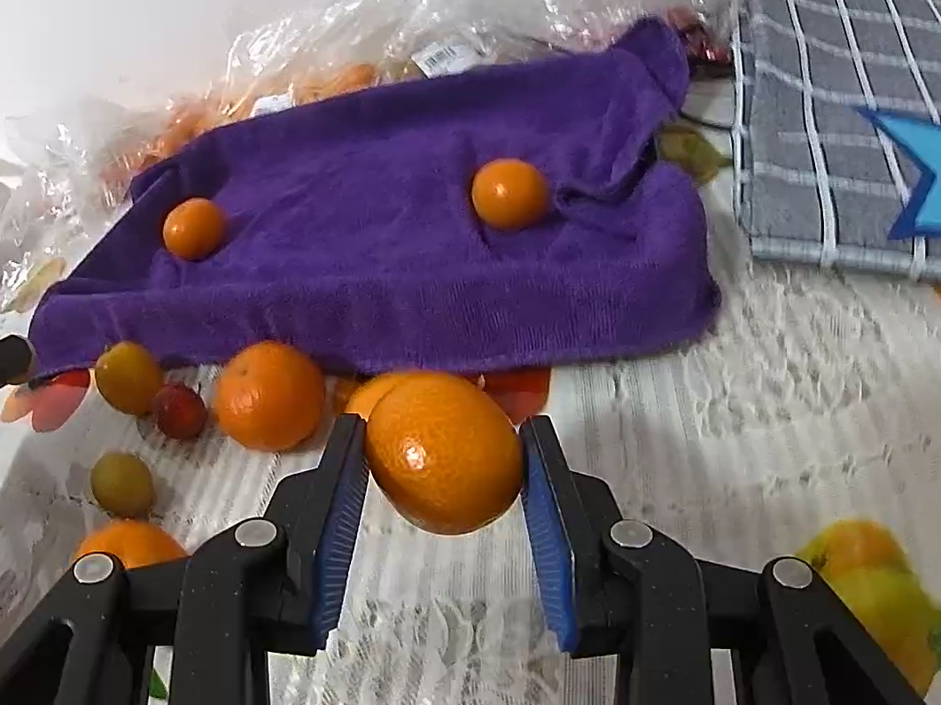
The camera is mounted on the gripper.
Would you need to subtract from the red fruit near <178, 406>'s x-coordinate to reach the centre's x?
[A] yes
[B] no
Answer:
[B] no
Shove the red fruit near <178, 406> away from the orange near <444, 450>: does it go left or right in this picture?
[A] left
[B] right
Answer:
[A] left
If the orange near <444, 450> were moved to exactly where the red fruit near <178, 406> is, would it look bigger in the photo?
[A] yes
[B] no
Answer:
[B] no
